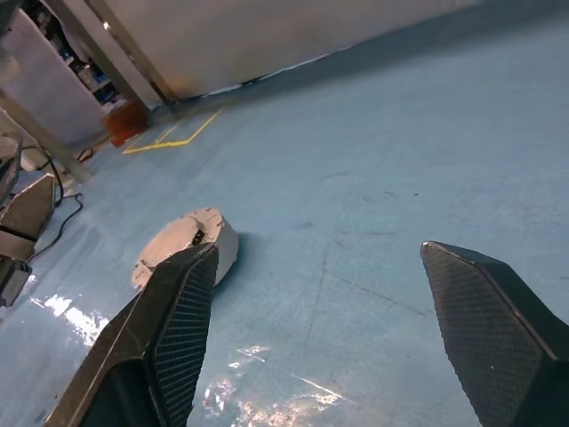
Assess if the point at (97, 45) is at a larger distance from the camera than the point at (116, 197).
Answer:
yes
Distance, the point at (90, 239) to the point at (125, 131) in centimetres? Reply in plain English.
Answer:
Best guess: 44.9 cm.
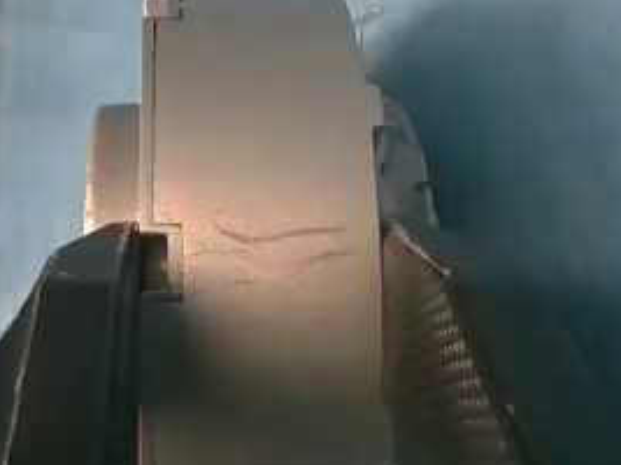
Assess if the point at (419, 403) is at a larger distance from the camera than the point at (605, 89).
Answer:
no
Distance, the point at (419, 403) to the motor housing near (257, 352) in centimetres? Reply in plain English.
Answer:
Best guess: 1.7 cm.
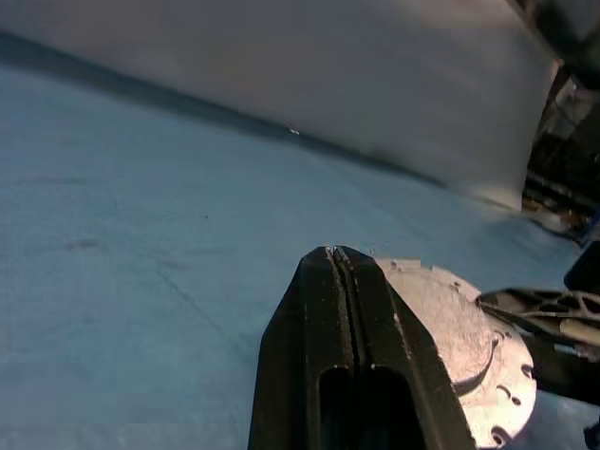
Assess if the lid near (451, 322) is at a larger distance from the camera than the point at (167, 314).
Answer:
no
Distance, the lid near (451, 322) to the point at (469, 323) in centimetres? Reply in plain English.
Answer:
Best guess: 0.8 cm.
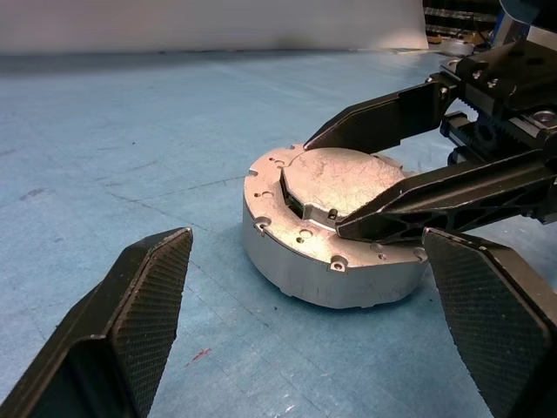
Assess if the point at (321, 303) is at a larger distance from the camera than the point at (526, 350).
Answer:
yes
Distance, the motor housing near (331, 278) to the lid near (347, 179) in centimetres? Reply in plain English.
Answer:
Best guess: 4.7 cm.
